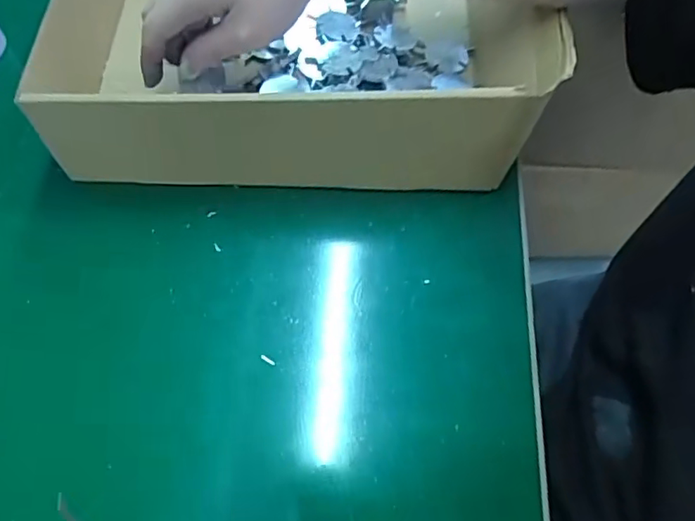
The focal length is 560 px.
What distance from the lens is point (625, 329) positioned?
37.1 centimetres

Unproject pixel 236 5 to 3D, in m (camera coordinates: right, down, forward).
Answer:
(-0.067, -0.152, 0.326)

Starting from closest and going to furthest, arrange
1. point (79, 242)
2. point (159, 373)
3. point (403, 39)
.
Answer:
point (159, 373), point (79, 242), point (403, 39)

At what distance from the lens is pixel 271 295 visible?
33.8 cm

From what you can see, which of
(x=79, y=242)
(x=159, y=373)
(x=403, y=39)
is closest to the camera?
(x=159, y=373)

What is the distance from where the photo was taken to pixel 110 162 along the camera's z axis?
346 mm

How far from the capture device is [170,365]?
1.044ft

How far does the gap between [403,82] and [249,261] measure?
178 millimetres

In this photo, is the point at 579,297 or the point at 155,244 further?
the point at 579,297

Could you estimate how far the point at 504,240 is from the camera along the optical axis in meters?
0.361

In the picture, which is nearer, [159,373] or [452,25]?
[159,373]

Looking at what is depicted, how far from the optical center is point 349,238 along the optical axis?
1.193 ft

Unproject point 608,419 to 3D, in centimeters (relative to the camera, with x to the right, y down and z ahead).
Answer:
(15.9, 9.8, 36.8)

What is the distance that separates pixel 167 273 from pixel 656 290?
0.289 m

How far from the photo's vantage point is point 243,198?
37.1 centimetres

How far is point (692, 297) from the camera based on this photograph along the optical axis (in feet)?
1.038

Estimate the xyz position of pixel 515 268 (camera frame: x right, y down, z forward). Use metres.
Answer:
(0.099, 0.005, 0.351)

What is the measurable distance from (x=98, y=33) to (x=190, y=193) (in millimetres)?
499

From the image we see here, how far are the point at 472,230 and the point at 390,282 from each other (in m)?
0.066

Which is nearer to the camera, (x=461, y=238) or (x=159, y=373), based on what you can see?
(x=159, y=373)

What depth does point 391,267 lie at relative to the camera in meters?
0.355

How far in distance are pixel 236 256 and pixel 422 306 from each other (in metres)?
0.119

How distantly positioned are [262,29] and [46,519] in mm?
305
